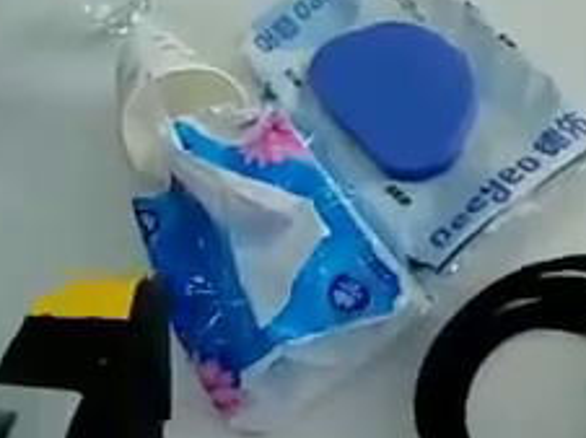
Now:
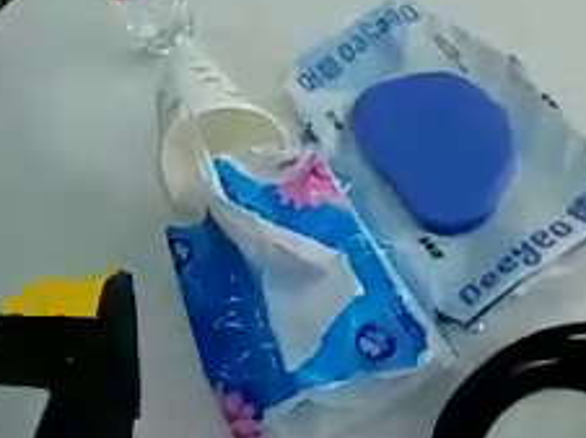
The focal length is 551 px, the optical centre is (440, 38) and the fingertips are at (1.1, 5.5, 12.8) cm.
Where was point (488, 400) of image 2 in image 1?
[470, 347]
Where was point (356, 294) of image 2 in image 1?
[323, 237]
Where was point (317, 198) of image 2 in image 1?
[280, 153]
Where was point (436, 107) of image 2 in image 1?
[394, 57]
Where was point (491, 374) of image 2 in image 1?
[471, 319]
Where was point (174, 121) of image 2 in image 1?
[134, 90]
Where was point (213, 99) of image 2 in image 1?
[172, 63]
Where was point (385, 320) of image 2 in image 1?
[357, 269]
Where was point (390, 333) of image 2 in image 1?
[363, 282]
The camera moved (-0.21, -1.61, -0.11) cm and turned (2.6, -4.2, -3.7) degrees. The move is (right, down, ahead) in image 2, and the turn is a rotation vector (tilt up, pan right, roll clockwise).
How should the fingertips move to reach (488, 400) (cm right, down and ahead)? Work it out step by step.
Same point in image 1: (470, 347)
Lens distortion: too large to triangulate
Estimated depth ~ 19.3 cm
Right of the camera ~ 2.0 cm
Down from the camera ~ 15.1 cm
From the fingertips = (right, down, depth) - fingertips = (2.0, 15.1, 19.3) - (1.1, 5.5, 12.8) = (0.9, 9.6, 6.5) cm
Is that point where the fingertips would close? no
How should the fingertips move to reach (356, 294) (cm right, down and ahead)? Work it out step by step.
Same point in image 1: (323, 237)
Lens distortion: too large to triangulate
Estimated depth ~ 17.4 cm
Right of the camera ~ -2.9 cm
Down from the camera ~ 8.8 cm
From the fingertips = (right, down, depth) - fingertips = (-2.9, 8.8, 17.4) - (1.1, 5.5, 12.8) = (-4.0, 3.3, 4.6) cm
Is that point where the fingertips would close? no
